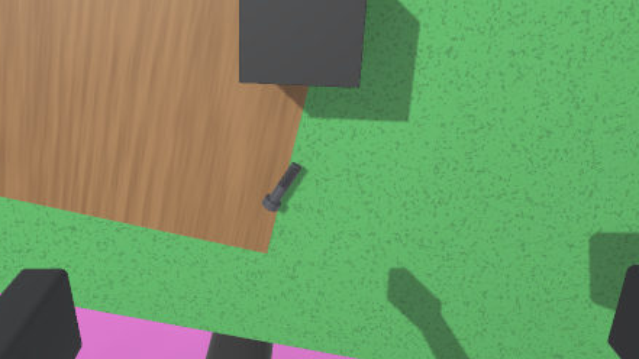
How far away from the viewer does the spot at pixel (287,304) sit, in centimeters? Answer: 30.0 centimeters, roughly.
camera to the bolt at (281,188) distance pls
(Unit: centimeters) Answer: 26.3 centimeters or so.
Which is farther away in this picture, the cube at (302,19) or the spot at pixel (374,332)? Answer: It would be the spot at pixel (374,332).
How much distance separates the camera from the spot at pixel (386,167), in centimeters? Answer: About 26.8 centimeters from the camera.
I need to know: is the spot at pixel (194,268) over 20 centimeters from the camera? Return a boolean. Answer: True
